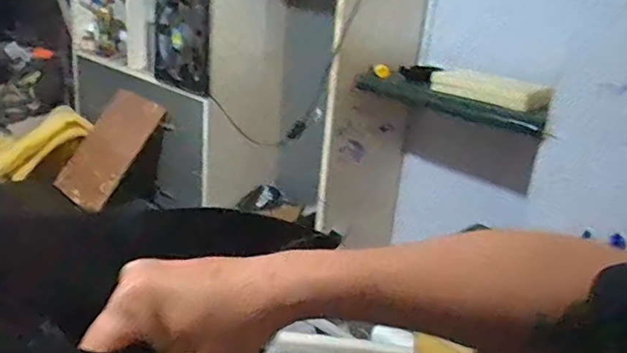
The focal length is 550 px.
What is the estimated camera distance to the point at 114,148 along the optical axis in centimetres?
178.3

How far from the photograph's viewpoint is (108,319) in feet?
0.99

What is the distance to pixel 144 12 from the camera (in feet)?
6.05

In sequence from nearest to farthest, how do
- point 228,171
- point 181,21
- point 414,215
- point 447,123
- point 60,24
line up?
point 447,123
point 414,215
point 181,21
point 228,171
point 60,24

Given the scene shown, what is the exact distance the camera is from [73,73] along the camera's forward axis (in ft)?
7.37

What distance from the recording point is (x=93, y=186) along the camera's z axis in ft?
5.76

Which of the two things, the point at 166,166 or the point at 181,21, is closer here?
the point at 181,21

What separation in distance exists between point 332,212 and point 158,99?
0.69 metres

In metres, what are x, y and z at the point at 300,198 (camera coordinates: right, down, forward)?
(-0.042, 0.072, 1.816)

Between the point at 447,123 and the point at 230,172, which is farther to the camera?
the point at 230,172

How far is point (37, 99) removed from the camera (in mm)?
2276

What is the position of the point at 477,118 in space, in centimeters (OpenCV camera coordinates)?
(34.8, -12.3, 116.3)

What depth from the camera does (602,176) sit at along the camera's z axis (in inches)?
42.31

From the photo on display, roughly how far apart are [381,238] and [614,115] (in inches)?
25.85

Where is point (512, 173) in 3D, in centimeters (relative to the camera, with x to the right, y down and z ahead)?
(44.8, -0.7, 123.3)

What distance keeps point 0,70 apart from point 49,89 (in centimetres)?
19.8

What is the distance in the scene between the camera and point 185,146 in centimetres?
173.7

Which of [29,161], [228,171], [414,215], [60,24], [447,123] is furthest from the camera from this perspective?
[60,24]

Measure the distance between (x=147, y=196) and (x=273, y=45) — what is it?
2.105 feet

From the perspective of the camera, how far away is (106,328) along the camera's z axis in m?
0.30

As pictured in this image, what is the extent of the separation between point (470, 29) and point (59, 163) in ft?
5.14

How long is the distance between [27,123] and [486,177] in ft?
6.06
